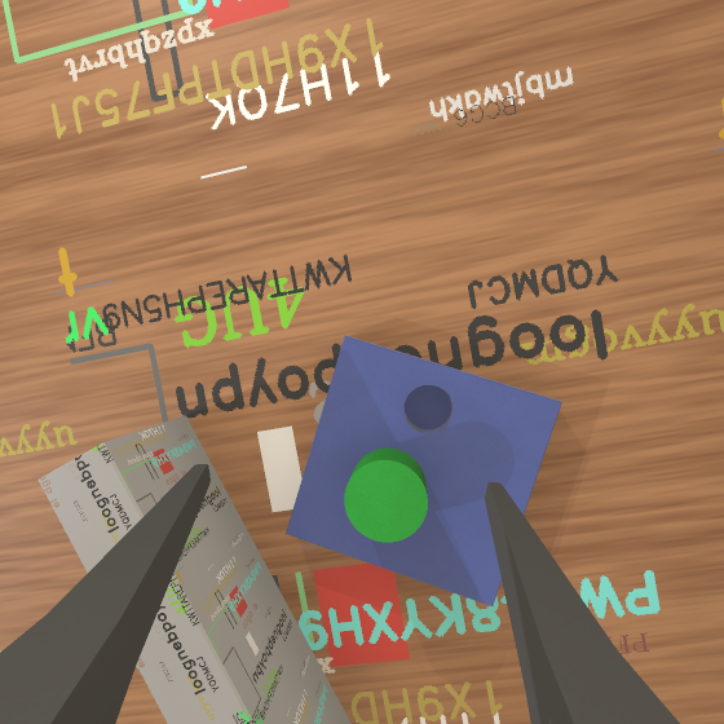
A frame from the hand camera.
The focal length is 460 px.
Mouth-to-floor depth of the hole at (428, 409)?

approx. 11 mm

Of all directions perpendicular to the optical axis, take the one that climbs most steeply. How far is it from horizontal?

approx. 7°

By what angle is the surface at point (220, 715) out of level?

approx. 0°

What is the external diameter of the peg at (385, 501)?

approx. 33 mm

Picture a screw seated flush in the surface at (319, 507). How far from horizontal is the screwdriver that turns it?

approx. 90°

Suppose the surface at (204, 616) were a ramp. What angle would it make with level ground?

approx. 89°

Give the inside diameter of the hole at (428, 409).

approx. 21 mm

